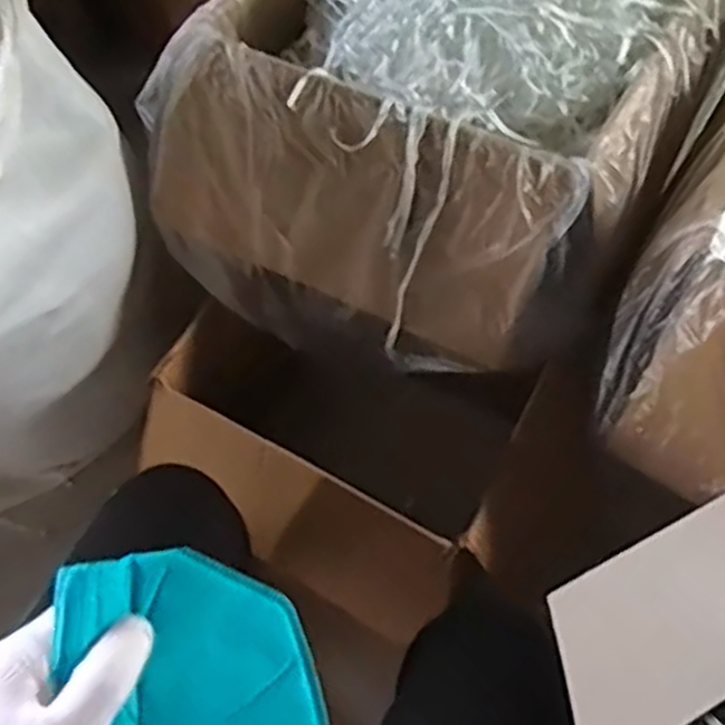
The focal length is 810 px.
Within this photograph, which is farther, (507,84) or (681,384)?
(507,84)

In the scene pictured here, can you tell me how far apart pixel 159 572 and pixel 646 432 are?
0.481m

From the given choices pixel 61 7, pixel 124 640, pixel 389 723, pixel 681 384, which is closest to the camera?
pixel 124 640

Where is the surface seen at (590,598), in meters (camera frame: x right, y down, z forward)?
(0.146, 0.149, 0.531)

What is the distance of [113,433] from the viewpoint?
1140 millimetres

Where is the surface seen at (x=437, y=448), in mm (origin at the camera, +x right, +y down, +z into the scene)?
(101, 112, 1094)

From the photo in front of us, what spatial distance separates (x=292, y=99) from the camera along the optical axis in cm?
74.7

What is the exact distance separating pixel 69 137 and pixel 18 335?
0.175 meters

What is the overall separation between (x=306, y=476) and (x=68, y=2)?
3.488 ft

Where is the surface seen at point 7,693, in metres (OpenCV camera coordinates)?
(-0.146, 0.135, 0.353)

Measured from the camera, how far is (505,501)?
76.2 cm

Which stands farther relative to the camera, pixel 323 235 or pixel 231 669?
pixel 323 235

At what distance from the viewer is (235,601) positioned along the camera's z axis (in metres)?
0.390

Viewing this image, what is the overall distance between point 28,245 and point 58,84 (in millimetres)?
149

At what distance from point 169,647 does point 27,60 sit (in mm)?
482

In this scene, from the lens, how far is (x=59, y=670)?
0.362 m

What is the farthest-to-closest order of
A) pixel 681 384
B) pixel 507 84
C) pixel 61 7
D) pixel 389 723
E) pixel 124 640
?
pixel 61 7
pixel 507 84
pixel 681 384
pixel 389 723
pixel 124 640

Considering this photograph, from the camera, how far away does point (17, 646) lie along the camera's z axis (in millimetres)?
368

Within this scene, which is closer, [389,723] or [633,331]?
[389,723]

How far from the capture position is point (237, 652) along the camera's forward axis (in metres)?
0.387

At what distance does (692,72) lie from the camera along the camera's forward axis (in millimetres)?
814

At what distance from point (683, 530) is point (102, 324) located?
588mm

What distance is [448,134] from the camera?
711mm
